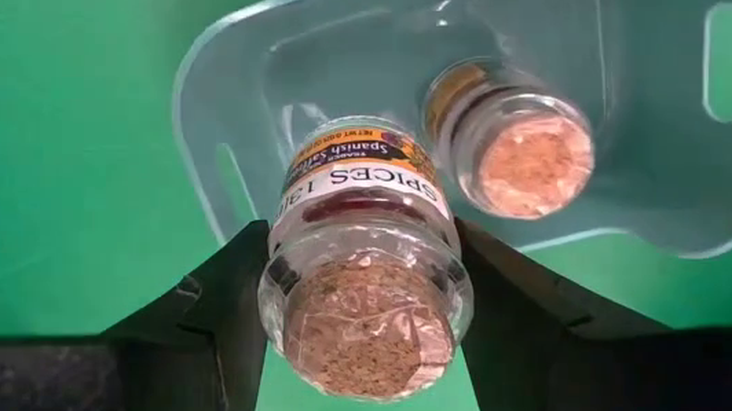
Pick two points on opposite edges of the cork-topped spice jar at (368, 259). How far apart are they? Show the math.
Actual span: about 3.8 cm
Edges: (268, 239), (468, 279)
Span in pixels = sqrt((468 - 268)^2 + (279 - 239)^2) = 204 px
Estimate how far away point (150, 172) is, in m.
0.201
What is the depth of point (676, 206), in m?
0.142
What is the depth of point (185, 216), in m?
0.209
